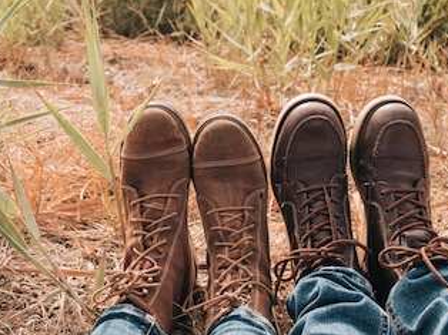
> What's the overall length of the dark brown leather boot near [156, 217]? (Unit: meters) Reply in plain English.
Best guess, 0.30 m.
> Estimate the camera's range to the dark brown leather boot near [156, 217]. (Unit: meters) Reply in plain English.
Approximately 1.32 m.
